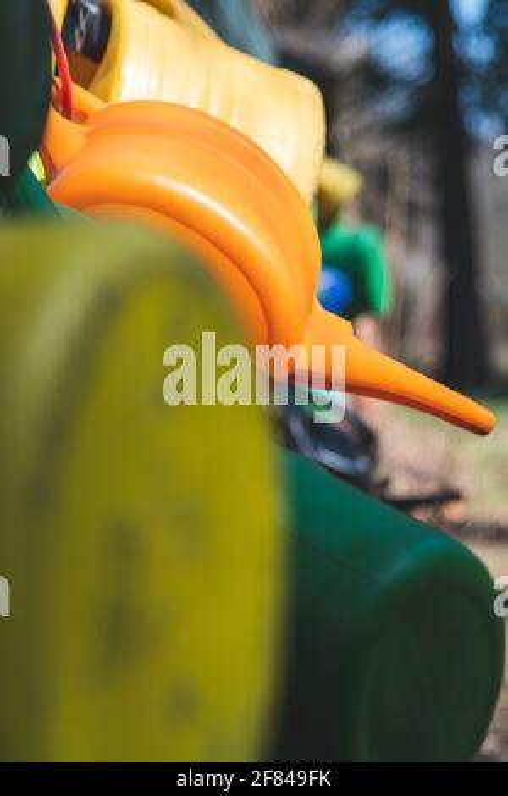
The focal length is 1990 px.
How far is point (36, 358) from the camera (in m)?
0.753
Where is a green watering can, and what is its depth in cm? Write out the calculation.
Pixel: (383, 634)
Edges: (302, 458), (420, 759)
Size in pixels = sqrt((420 - 302)^2 + (759 - 458)^2) = 323 px
Real size: about 16.0 cm
Depth = focal length * real size / size in pixels = 1990 * 16.0 / 323 = 98.6 cm
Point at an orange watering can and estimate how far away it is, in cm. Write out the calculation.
Pixel: (229, 232)
Edges: (77, 100), (486, 432)
Size in pixels = sqrt((486 - 77)^2 + (432 - 100)^2) = 527 px
Real size: about 29.6 cm
Depth = focal length * real size / size in pixels = 1990 * 29.6 / 527 = 111.8 cm
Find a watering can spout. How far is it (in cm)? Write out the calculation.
Pixel: (392, 376)
Edges: (307, 331), (490, 431)
Size in pixels = sqrt((490 - 307)^2 + (431 - 331)^2) = 209 px
Real size: about 12.5 cm
Depth = focal length * real size / size in pixels = 1990 * 12.5 / 209 = 119.0 cm
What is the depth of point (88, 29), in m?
1.334
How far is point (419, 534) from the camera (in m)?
0.997
